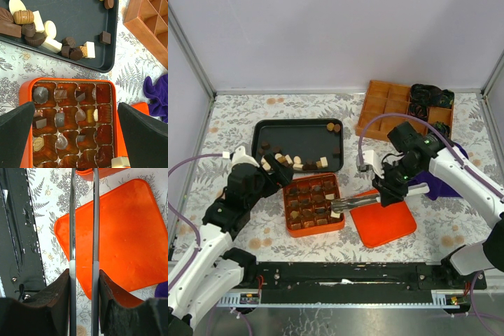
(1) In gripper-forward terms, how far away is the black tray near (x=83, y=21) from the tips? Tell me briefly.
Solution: About 0.264 meters along the axis.
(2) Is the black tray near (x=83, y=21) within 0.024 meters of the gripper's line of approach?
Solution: no
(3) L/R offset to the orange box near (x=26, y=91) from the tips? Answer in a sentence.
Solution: It comes to 0.078 meters to the left.
